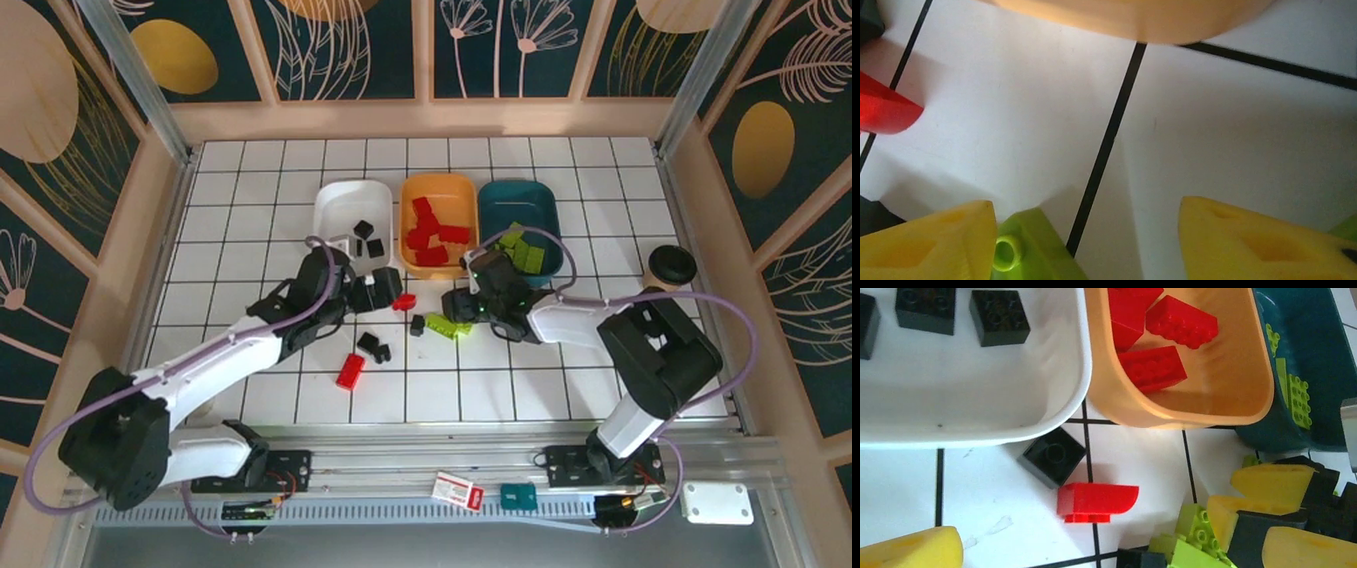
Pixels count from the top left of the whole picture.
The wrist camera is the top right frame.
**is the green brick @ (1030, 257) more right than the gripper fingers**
Nope.

